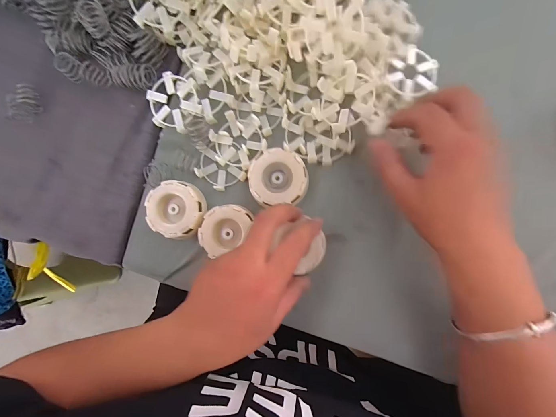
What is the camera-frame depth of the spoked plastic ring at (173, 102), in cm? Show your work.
Edge pixels: (179, 75), (179, 132)
Actual size across the view: about 6.1 cm
Apparent size = 132 - 75 = 57 px
Focal length: about 280 px
Distance = focal length * actual size / apparent size = 280 * 6.1 / 57 = 30.0 cm
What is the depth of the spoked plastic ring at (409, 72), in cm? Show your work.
Edge pixels: (412, 45), (412, 100)
Actual size across the view: about 5.3 cm
Apparent size = 100 - 45 = 55 px
Distance = focal length * actual size / apparent size = 280 * 5.3 / 55 = 27.0 cm
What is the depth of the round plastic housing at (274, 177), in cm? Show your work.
Edge pixels: (247, 177), (308, 177)
Actual size across the view: about 6.4 cm
Apparent size = 308 - 247 = 61 px
Distance = focal length * actual size / apparent size = 280 * 6.4 / 61 = 29.4 cm
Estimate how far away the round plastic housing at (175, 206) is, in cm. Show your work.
Edge pixels: (145, 208), (207, 208)
Actual size across the view: about 6.7 cm
Apparent size = 207 - 145 = 62 px
Distance = focal length * actual size / apparent size = 280 * 6.7 / 62 = 30.3 cm
